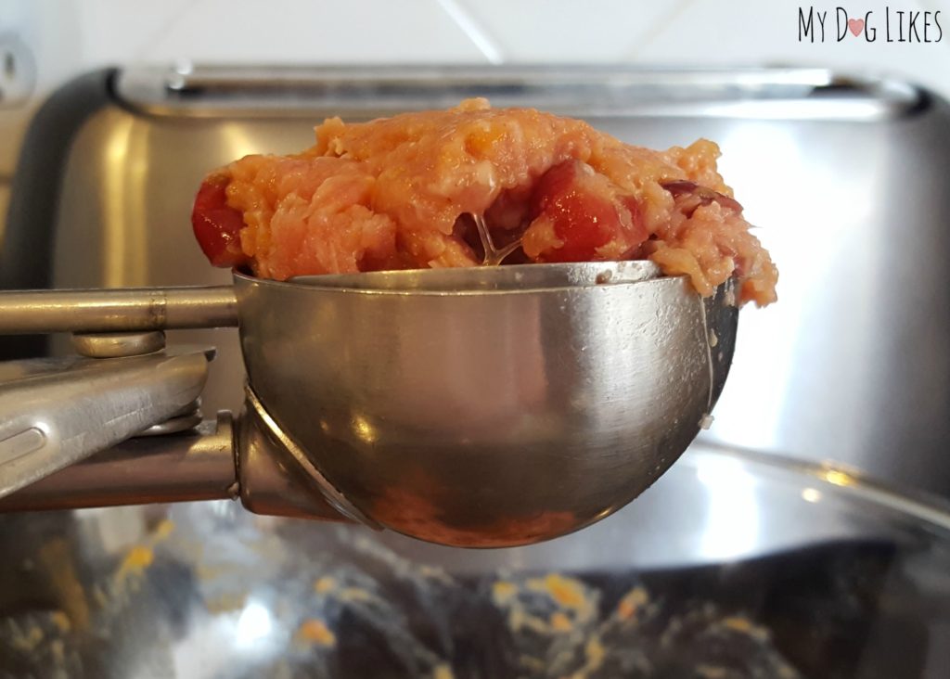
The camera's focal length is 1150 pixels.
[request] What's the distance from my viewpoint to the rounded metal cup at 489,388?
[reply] Approximately 118 millimetres.
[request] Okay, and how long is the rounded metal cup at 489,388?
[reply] Approximately 50 millimetres.
